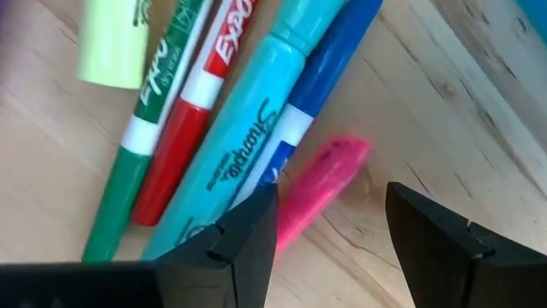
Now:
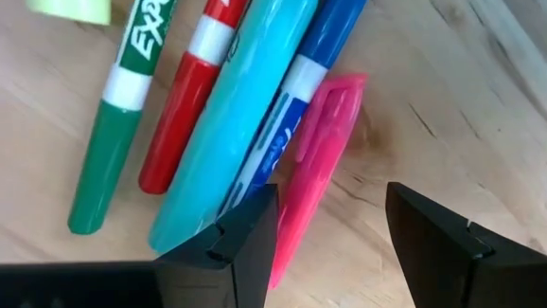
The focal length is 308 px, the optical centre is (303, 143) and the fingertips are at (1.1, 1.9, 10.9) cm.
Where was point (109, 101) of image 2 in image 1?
[126, 148]
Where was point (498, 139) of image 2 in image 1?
[488, 198]
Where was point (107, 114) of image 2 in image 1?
[123, 158]
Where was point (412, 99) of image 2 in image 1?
[409, 160]
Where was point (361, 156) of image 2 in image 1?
[363, 209]
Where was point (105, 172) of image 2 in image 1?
[121, 209]
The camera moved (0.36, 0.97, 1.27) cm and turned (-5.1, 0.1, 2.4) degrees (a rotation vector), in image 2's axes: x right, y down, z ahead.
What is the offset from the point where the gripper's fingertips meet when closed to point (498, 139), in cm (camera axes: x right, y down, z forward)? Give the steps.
Same point in image 1: (488, 198)
Lens distortion: small
With the camera's turn undone = (488, 198) rotated by (5.1, -0.1, -2.4) degrees = (487, 162)
Disparity in y = 162 - 139 = 23 px
Pixels from centre = 162 - 143 = 19 px
Depth = (focal length × move down - pixels from centre × move ahead) / disparity = (308 × 0.97 - 19 × 1.27) / 23 = (298.76 - 24.13) / 23 = 274.63 / 23 = 11.9 cm
Right of the camera = (x - centre x) × depth / focal length = (498 - 303) × 11.9 / 308 = 7.5 cm
Down from the camera = (y - centre y) × depth / focal length = (139 - 143) × 11.9 / 308 = -0.2 cm
From the fingertips = (right, down, depth) - fingertips = (7.5, -0.2, 11.9) - (1.1, 1.9, 10.9) = (6.4, -2.1, 1.0) cm
Is that point where the fingertips would close? no
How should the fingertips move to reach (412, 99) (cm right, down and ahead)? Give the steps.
Same point in image 1: (409, 160)
Lens distortion: small
With the camera's turn undone = (409, 160) rotated by (5.1, -0.1, -2.4) degrees = (408, 128)
Disparity in y = 128 - 99 = 29 px
Pixels from centre = 128 - 143 = -15 px
Depth = (focal length × move down - pixels from centre × move ahead) / disparity = (308 × 0.97 - (-15) × 1.27) / 29 = (298.76 - (-19.05)) / 29 = 317.81 / 29 = 11.0 cm
Right of the camera = (x - centre x) × depth / focal length = (412 - 303) × 11.0 / 308 = 3.9 cm
Down from the camera = (y - centre y) × depth / focal length = (99 - 143) × 11.0 / 308 = -1.6 cm
From the fingertips = (right, down, depth) - fingertips = (3.9, -1.6, 11.0) - (1.1, 1.9, 10.9) = (2.8, -3.5, 0.1) cm
Is that point where the fingertips would close? no
